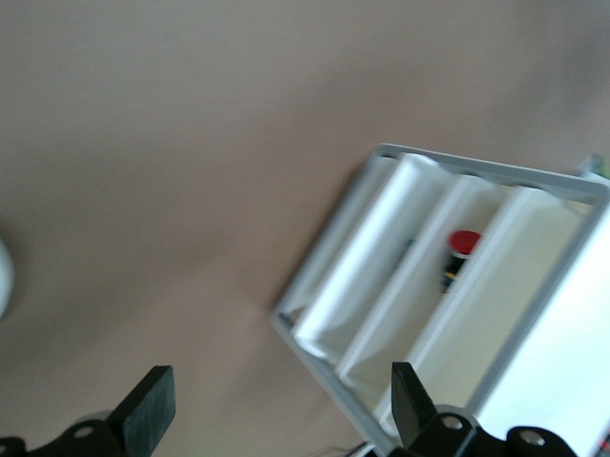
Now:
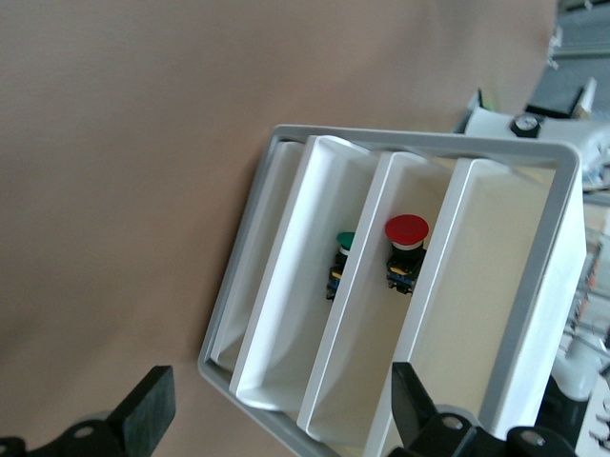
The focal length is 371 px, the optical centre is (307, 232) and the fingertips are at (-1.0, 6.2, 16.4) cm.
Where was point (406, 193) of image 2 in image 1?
[475, 213]
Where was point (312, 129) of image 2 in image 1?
[408, 149]
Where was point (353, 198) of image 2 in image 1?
[428, 211]
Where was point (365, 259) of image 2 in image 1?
[422, 260]
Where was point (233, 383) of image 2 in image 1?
[294, 328]
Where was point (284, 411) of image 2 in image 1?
[328, 361]
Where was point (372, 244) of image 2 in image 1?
[432, 249]
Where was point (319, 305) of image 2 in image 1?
[377, 292]
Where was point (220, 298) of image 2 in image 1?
[301, 269]
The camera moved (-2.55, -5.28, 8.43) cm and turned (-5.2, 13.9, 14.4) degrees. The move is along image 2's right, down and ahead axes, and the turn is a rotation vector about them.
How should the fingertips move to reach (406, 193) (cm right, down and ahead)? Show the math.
Match in image 1: (475, 213)
Lens distortion: small
With the camera's turn undone = (475, 213) rotated by (5.2, -13.9, -14.4) degrees = (365, 154)
Disparity in x = 365 − 406 = -41 px
Pixels from centre = 365 − 307 = 58 px
Depth = (focal length × move right − pixels from centre × move ahead) ÷ disparity = (371 × (-2.55) − 58 × 8.43) ÷ (-41) = (-946.05 − 488.94) ÷ (-41) = -1434.99 ÷ (-41) = 35.0 cm
Right of the camera = (x − centre x) × depth ÷ focal length = (406 − 307) × 35.0 ÷ 371 = 9.3 cm
Down from the camera = (y − centre y) × depth ÷ focal length = (193 − 232) × 35.0 ÷ 371 = -3.7 cm
Offset = (right, down, depth) − fingertips = (9.3, -3.7, 35.0) − (-1.0, 6.2, 16.4) = (10.3, -9.9, 18.6) cm
Between the fingers? no
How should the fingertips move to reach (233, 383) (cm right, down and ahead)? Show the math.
Match in image 1: (294, 328)
Lens distortion: small
With the camera's turn undone = (294, 328) rotated by (5.2, -13.9, -14.4) degrees = (224, 307)
Disparity in y = 307 − 383 = -76 px
Pixels from centre = 307 − 232 = 75 px
Depth = (focal length × move down − pixels from centre × move ahead) ÷ disparity = (371 × (-5.28) − 75 × 8.43) ÷ (-76) = (-1958.88 − 632.25) ÷ (-76) = -2591.13 ÷ (-76) = 34.1 cm
Right of the camera ≈ -6.9 cm
Down from the camera ≈ 14.0 cm
Offset = (right, down, depth) − fingertips = (-6.9, 14.0, 34.1) − (-1.0, 6.2, 16.4) = (-5.9, 7.8, 17.7) cm
Between the fingers? no
